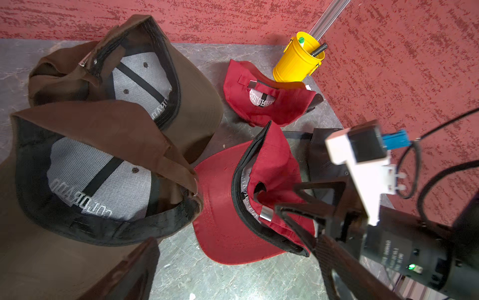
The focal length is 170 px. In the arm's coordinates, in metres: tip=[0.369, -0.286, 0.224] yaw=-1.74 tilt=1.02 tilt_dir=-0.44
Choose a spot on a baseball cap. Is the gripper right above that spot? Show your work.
Baseball cap: at (248, 176)
Going straight down, the gripper lands at: (185, 245)
Error right in the image ≈ 0.078 m
Error up in the image ≈ 0.092 m
Image right, in the arm's axes = (cos(yaw), sin(yaw)) = (cos(-1.74), sin(-1.74)) = (-0.168, -0.986)
Image up, in the arm's axes = (-sin(yaw), cos(yaw)) = (0.986, -0.168)
Move = error right * image right + error up * image up = 0.078 * (-0.168, -0.986) + 0.092 * (0.986, -0.168) = (0.078, -0.092) m
Target = tip + move = (0.369, -0.286) + (0.078, -0.092) = (0.447, -0.378) m
Length of the move = sqrt(0.078^2 + (-0.092)^2) = 0.121 m
Lined up (within 0.02 m)? 0.121 >= 0.02, so no
